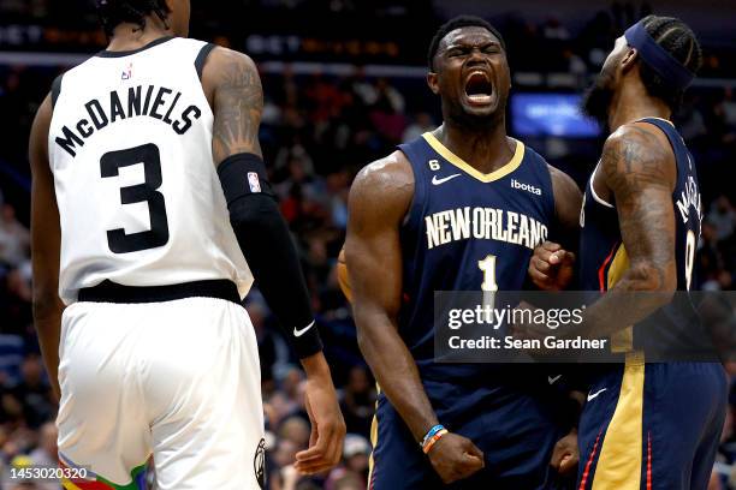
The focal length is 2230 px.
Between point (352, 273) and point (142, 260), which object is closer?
point (142, 260)

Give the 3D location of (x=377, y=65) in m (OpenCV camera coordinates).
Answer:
(0.14, -2.70, 33.50)

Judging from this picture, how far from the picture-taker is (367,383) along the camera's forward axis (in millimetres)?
23219

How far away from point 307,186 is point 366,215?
2086cm

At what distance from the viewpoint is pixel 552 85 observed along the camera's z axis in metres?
34.1

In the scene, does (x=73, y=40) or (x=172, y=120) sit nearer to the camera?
(x=172, y=120)

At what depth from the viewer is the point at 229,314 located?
648 centimetres

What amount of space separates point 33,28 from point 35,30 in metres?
0.05

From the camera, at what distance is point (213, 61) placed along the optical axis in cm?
668

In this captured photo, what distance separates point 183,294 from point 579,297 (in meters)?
2.49

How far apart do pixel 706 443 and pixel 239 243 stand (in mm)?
2552

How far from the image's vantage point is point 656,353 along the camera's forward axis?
26.5ft

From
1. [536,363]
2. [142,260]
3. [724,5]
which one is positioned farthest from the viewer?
[724,5]

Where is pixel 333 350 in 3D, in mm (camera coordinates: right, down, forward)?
(-380, 1167, 24703)

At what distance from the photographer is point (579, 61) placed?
113 feet

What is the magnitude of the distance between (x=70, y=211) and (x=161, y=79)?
48cm

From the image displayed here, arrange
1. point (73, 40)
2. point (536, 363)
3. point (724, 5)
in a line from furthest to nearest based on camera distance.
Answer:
point (724, 5), point (73, 40), point (536, 363)

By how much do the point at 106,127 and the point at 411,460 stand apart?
2.51 m

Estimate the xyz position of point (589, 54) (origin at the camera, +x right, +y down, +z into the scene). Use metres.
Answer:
(3.39, -2.91, 34.00)

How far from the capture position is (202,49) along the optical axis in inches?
265

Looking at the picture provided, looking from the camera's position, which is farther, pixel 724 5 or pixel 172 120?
pixel 724 5

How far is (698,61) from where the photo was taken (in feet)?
28.7

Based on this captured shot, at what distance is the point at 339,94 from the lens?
3303 centimetres
